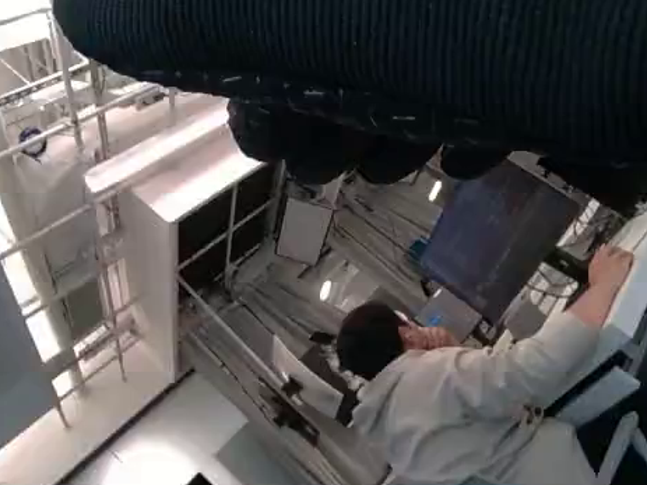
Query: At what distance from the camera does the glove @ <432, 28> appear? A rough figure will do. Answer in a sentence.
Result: I'd say 6 cm.
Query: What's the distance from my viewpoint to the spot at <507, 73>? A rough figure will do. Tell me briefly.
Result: Close to 6 cm.
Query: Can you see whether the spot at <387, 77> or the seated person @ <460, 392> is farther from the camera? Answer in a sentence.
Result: The more distant is the seated person @ <460, 392>.
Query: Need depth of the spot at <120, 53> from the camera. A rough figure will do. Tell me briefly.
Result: Approximately 8 cm.
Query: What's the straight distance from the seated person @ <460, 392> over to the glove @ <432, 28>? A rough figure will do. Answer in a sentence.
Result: I'd say 112 cm.
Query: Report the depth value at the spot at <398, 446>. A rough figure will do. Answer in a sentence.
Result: It's roughly 118 cm from the lens.
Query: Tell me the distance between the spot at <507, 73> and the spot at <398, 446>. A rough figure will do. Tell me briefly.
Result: Looks like 122 cm.
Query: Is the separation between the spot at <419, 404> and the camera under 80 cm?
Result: no
